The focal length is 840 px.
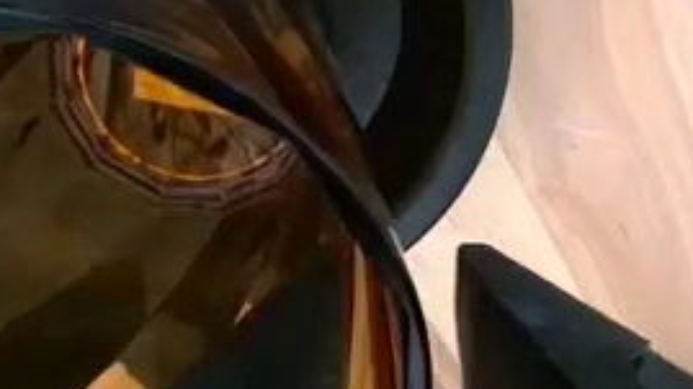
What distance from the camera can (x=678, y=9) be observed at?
18.2 centimetres

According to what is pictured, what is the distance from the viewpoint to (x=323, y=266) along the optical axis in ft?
0.32

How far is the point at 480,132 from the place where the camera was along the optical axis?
179mm

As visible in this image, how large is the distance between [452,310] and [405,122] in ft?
0.19

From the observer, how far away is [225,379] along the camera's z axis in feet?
0.23

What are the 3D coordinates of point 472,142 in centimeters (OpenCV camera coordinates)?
(2.7, -1.1, 18.0)

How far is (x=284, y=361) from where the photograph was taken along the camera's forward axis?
0.241ft

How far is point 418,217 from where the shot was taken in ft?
0.61

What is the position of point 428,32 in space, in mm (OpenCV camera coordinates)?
(17, -33, 170)

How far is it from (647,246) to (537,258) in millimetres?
27

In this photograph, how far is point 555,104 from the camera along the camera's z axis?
0.628 ft

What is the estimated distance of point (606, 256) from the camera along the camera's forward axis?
209mm

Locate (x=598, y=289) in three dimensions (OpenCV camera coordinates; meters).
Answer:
(0.063, 0.024, 0.213)

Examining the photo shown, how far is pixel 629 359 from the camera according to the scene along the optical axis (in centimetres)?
7.4
